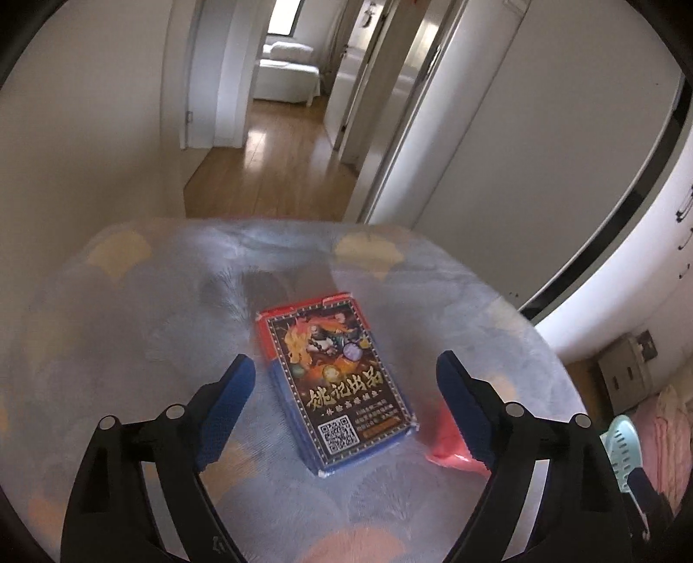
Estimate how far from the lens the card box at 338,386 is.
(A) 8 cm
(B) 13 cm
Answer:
(B)
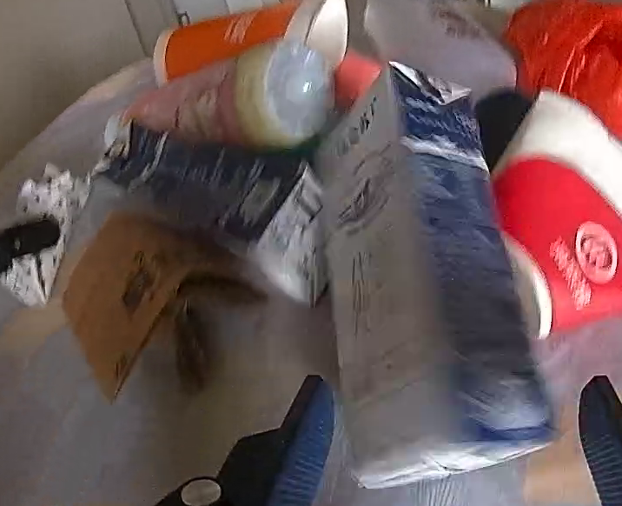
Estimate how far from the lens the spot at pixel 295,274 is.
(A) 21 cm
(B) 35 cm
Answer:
(A)
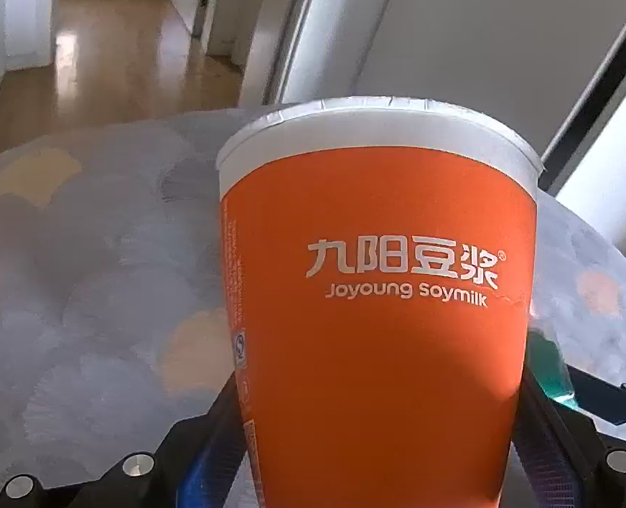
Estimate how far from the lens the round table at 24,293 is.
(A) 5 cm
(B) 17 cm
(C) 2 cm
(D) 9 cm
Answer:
(B)
